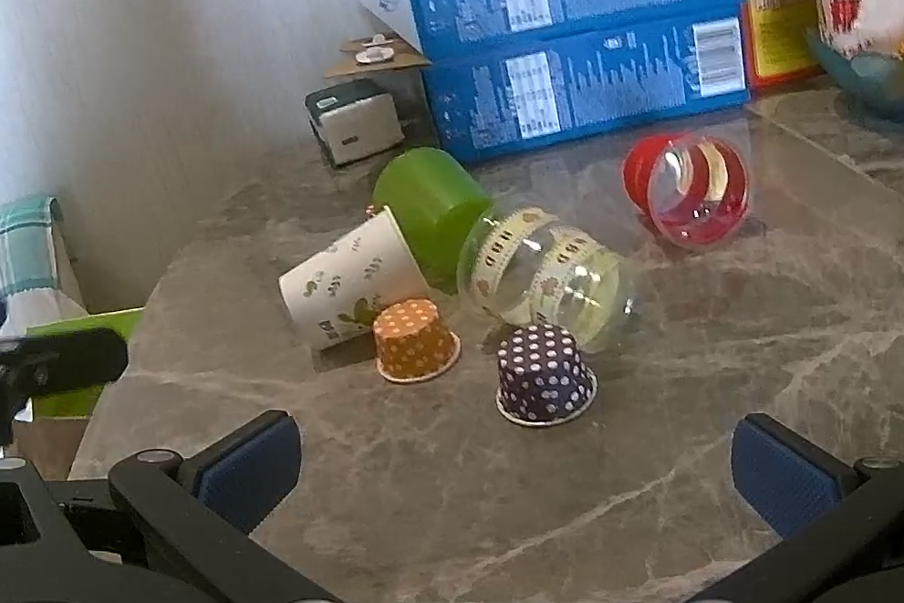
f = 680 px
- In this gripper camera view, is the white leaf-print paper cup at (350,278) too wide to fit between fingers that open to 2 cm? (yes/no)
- Yes
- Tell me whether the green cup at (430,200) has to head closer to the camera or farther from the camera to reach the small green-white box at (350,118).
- Farther
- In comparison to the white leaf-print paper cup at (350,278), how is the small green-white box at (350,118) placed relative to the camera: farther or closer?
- Farther
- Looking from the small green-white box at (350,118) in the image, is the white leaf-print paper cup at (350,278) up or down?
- Down
